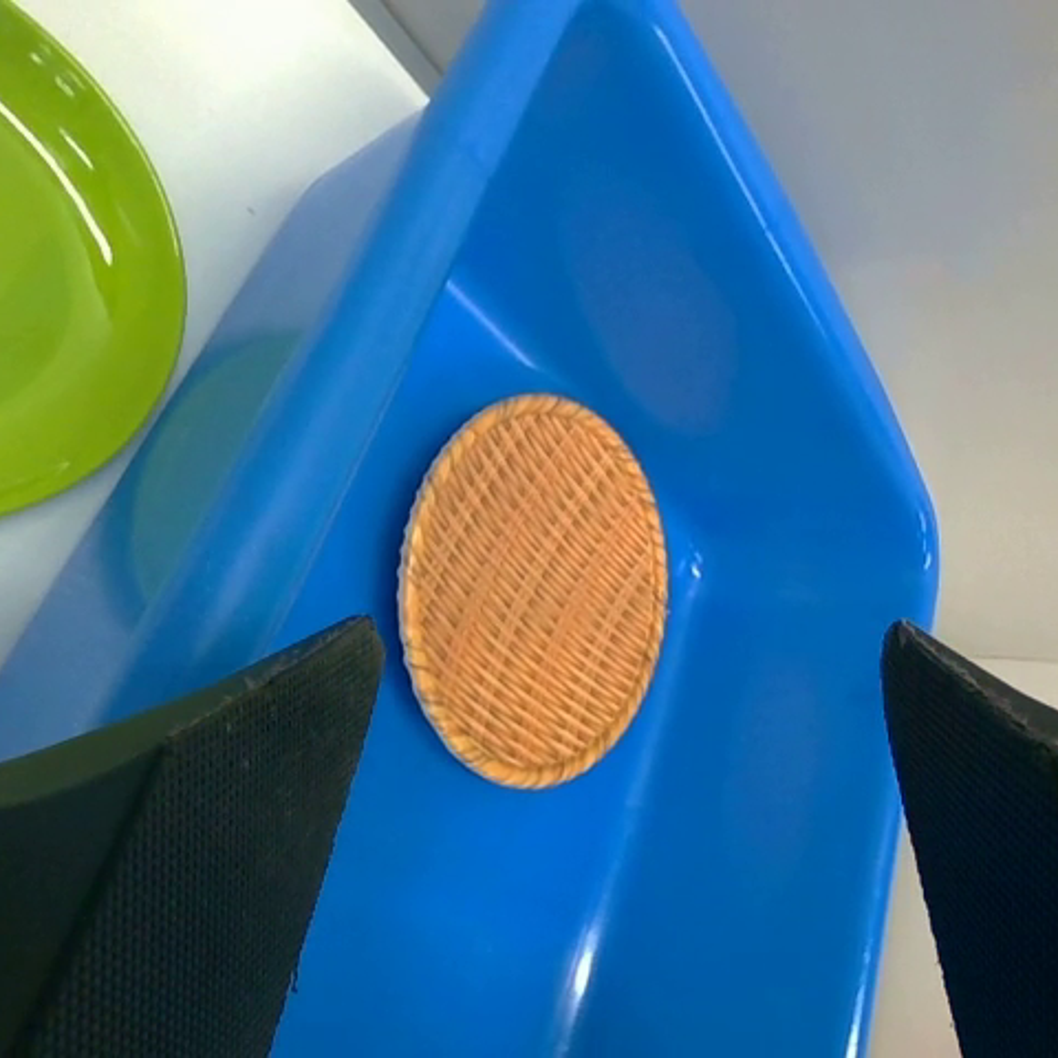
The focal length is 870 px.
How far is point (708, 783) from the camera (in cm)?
47.1
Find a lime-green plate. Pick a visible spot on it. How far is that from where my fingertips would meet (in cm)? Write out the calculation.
Where the fingertips would meet: at (623, 634), depth: about 14.9 cm
Lime-green plate: at (69, 265), depth: about 24.9 cm
Forward = object depth - fingertip depth = 24.9 - 14.9 = 10.0 cm
Right of the fingertips: about -16.6 cm
Down from the fingertips: about -9.6 cm
Straight-line distance = sqrt(forward^2 + right^2 + down^2) = sqrt(10.0^2 + (-16.6)^2 + (-9.6)^2) = 21.6 cm
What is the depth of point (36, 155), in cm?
24.3
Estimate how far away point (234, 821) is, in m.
0.098
